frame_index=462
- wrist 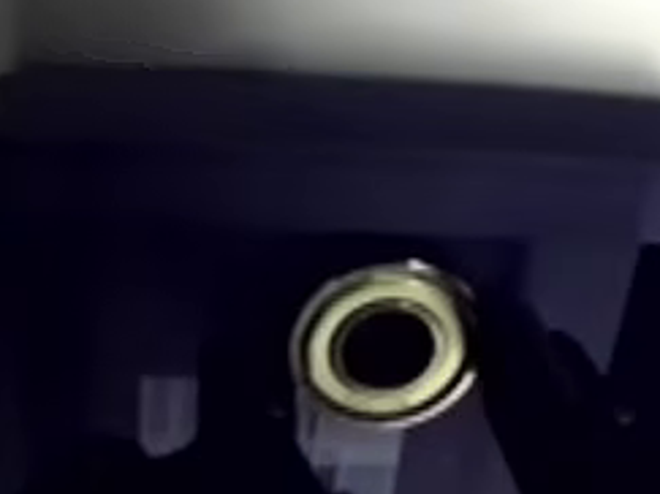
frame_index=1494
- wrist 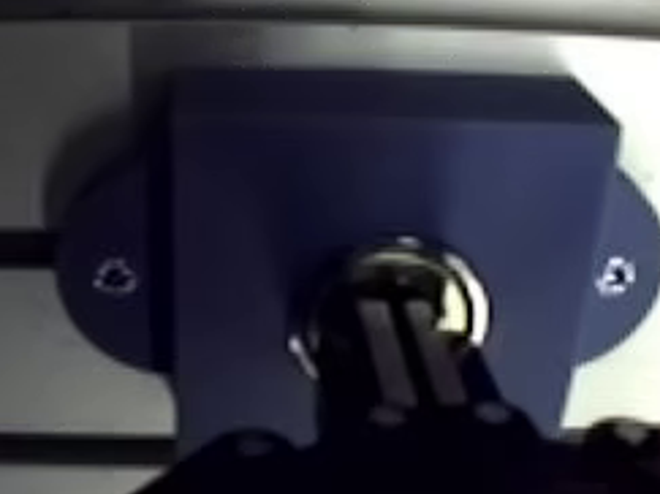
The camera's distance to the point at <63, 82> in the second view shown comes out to seven inches.
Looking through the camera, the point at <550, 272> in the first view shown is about seven inches away.
